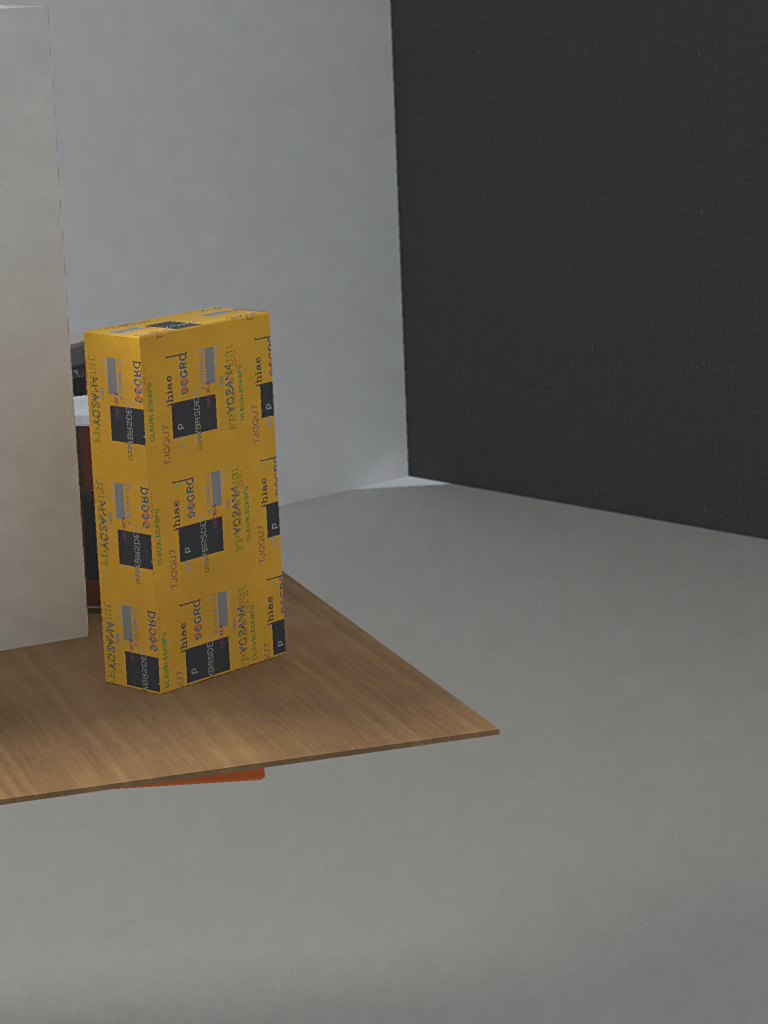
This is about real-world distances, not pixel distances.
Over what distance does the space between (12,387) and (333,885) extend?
2318 millimetres

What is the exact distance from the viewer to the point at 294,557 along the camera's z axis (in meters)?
5.503

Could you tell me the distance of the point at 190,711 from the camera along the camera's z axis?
129.2 cm

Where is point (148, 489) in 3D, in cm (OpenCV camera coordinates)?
(-11.3, -1.1, 129.8)

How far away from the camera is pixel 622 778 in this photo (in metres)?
4.033

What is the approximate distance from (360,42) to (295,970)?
10.082 ft

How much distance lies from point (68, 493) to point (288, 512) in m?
4.503

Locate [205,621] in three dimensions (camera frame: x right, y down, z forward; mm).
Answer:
(-88, 54, 1338)

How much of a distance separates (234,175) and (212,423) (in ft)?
14.789

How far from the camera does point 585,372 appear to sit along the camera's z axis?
5.780m

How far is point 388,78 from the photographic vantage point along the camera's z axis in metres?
6.044

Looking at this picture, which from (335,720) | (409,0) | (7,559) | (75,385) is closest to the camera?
(335,720)

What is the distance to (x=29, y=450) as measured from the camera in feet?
4.601

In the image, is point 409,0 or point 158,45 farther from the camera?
point 409,0

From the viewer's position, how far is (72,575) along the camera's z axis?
1.426 metres

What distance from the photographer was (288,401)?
5.967 m

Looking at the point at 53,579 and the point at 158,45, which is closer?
the point at 53,579
